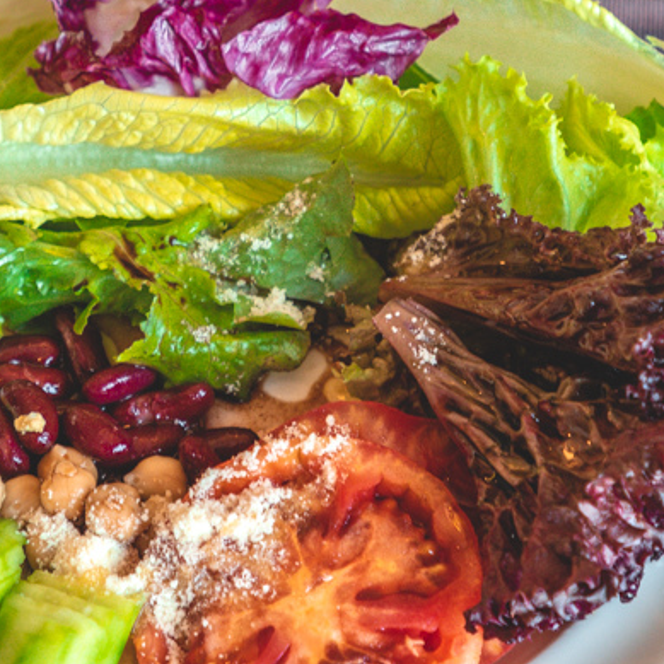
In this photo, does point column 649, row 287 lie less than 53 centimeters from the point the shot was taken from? Yes.
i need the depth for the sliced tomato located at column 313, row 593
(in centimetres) I'd say 41.6 centimeters.
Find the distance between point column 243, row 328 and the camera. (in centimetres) Close to 46.5 centimeters.
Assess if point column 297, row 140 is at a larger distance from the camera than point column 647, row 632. Yes.
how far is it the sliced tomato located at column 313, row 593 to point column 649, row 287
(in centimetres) Around 8.8 centimeters.
